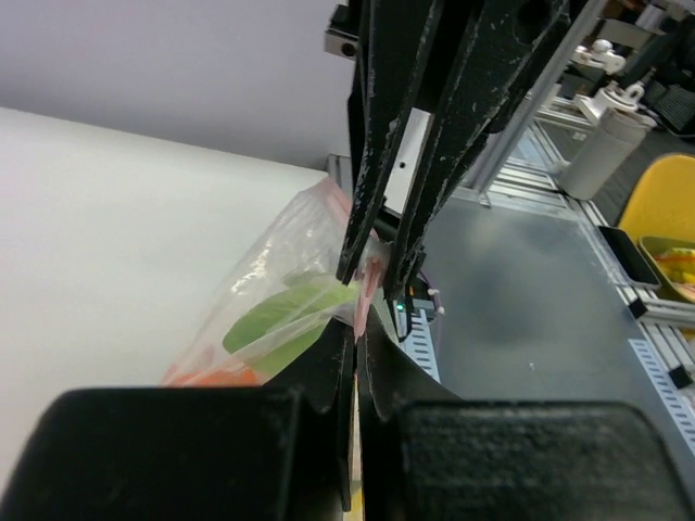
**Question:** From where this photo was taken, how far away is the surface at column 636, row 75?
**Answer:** Approx. 45.5 inches

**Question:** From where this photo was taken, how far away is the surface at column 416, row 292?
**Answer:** Approx. 23.5 inches

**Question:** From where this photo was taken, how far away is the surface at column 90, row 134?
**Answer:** Approx. 25.0 inches

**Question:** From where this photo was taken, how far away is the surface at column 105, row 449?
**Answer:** Approx. 1.2 inches

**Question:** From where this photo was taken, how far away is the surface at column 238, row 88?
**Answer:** Approx. 26.2 inches

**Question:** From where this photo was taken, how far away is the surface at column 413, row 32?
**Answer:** Approx. 4.2 inches

